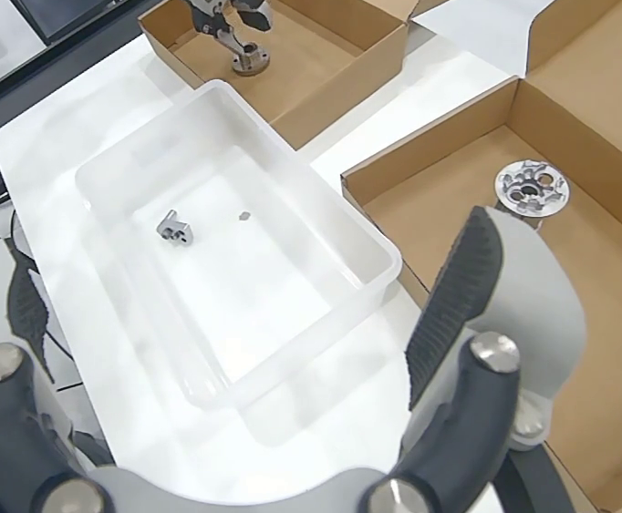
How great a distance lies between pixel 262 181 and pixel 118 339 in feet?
0.75

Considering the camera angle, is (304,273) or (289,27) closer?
(304,273)

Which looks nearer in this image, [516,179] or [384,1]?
[516,179]

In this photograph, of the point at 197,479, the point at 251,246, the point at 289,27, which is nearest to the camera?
the point at 197,479

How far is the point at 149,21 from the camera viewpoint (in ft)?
1.91

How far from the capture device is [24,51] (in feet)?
5.29

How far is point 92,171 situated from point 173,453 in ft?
0.95

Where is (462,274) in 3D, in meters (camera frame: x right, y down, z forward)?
(0.031, 0.004, 0.096)

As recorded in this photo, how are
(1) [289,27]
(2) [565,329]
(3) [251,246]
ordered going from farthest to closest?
(1) [289,27], (3) [251,246], (2) [565,329]

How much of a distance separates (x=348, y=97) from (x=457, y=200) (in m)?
0.17

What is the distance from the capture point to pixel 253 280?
46.0cm

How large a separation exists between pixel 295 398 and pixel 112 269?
247mm

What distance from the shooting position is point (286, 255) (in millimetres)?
465

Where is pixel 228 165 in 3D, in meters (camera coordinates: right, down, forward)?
(-0.102, -0.103, 0.517)

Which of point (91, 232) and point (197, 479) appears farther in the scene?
point (91, 232)

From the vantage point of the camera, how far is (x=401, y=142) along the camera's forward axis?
16.79 inches

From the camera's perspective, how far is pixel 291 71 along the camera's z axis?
57.0cm

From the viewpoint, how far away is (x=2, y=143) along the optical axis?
589 millimetres

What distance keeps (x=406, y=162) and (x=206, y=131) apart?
0.781ft

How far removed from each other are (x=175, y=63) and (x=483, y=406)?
0.60 meters

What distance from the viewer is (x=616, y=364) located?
15.46 inches

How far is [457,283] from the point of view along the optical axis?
0.10m

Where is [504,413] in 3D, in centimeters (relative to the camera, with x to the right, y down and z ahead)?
(3.0, 2.5, 7.7)
